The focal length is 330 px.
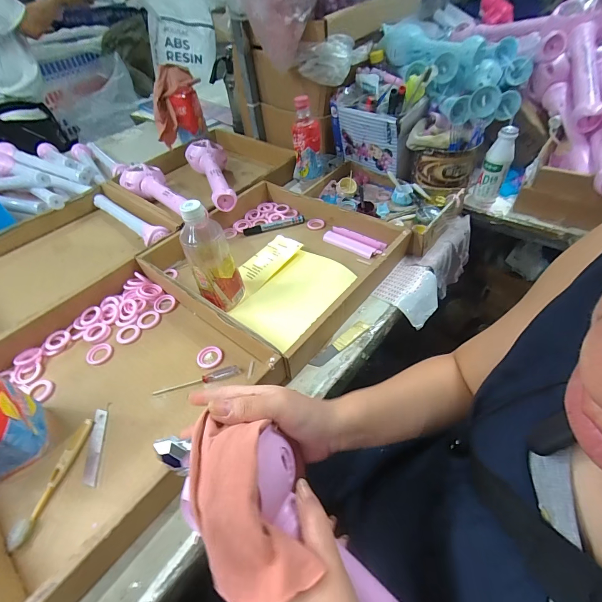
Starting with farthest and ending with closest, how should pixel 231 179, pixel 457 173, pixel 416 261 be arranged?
pixel 231 179
pixel 457 173
pixel 416 261

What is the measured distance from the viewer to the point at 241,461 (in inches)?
9.24

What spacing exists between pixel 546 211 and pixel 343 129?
45.8cm

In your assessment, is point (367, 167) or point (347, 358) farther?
point (367, 167)

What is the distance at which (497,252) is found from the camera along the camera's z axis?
0.94 m

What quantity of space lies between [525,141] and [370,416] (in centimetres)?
77.4

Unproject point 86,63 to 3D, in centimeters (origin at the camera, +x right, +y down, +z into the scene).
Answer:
(-103.1, -114.3, 156.9)

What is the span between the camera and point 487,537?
239 millimetres

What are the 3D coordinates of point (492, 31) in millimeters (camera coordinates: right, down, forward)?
(671, -942, 1141)

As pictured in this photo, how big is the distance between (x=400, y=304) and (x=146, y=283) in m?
0.45

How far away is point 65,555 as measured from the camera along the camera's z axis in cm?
33.6

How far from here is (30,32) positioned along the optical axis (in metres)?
1.15

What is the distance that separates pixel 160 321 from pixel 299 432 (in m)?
0.37

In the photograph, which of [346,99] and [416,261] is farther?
[346,99]

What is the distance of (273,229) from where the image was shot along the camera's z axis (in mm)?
700

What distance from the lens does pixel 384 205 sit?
732 mm

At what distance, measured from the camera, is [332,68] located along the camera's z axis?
2.216 ft

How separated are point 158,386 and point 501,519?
42.1 centimetres

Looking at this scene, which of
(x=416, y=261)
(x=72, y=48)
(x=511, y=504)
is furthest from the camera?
(x=72, y=48)

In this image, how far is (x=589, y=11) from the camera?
0.67 m

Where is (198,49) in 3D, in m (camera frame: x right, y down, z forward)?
(-0.482, -1.181, 1.532)

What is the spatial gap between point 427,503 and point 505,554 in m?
0.16

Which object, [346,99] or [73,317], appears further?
[346,99]
